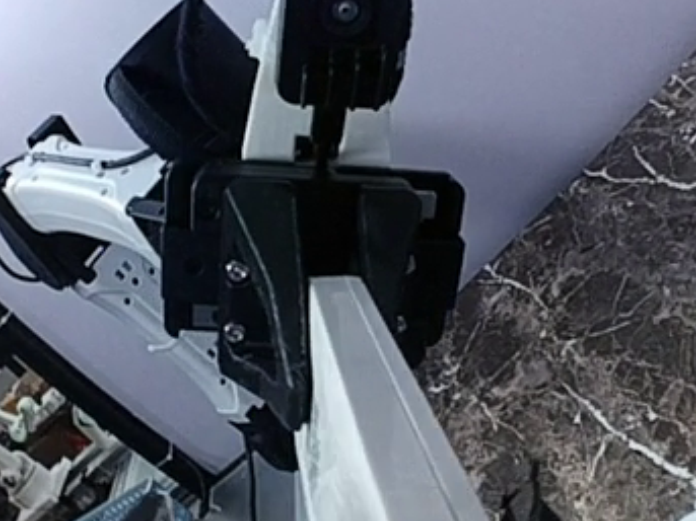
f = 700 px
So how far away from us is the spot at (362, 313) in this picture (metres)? Somewhere near 0.162 m.
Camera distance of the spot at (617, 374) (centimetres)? Looks like 52.3 cm.
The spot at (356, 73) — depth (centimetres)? It's about 20.5 cm away.
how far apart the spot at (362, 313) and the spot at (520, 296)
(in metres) 0.573 m
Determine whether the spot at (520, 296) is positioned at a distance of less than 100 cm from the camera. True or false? true
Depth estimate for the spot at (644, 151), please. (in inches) It's 27.6 in away.
